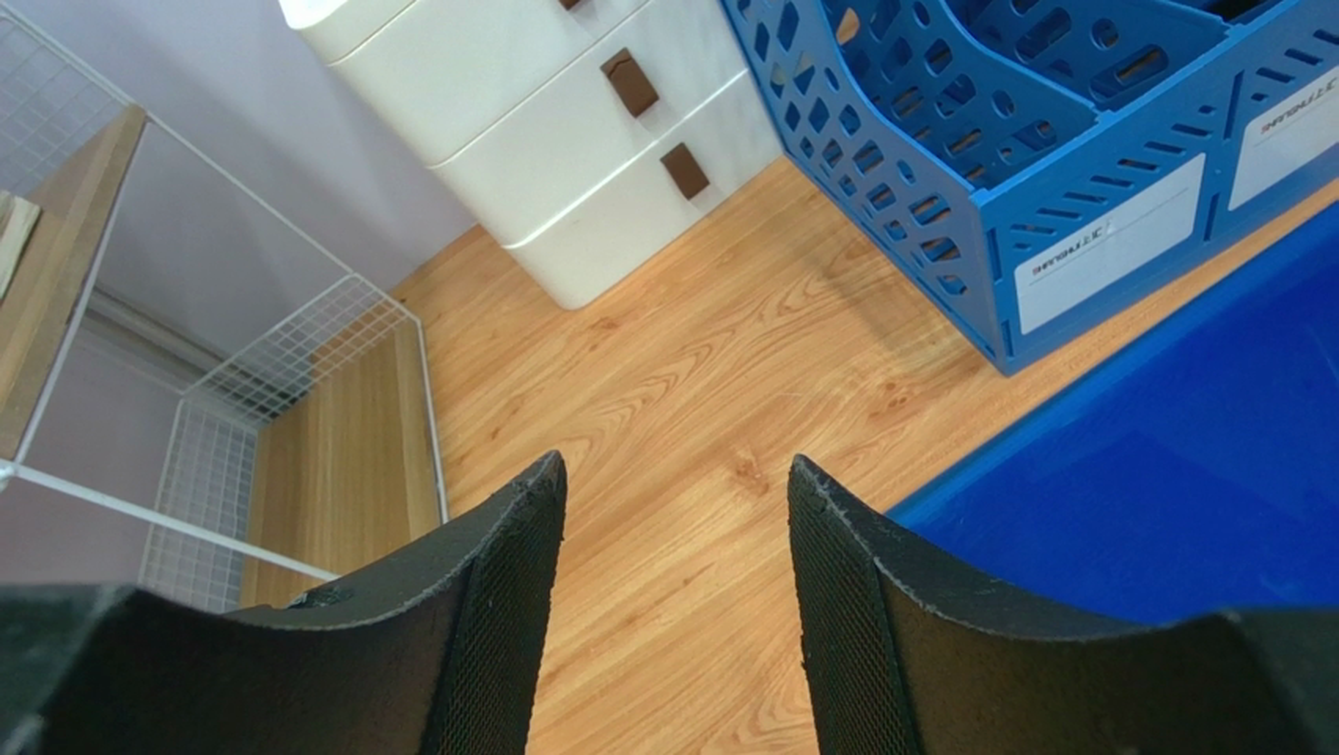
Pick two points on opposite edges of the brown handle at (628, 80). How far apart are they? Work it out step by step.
Actual span ≈ 3.6 cm
Opposite edges: (613, 57), (647, 108)
Span in pixels = √((647 − 613)² + (108 − 57)²) = 61 px
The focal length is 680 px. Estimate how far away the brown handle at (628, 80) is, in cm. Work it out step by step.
Distance from the camera = focal length × actual span / span in pixels = 680 × 3.6 / 61 = 40.1 cm
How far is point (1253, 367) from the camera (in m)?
0.293
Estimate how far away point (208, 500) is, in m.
0.555
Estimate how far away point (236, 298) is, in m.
0.632
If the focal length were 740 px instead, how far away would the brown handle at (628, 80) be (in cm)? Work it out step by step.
Distance from the camera = focal length × actual span / span in pixels = 740 × 3.6 / 61 = 43.7 cm
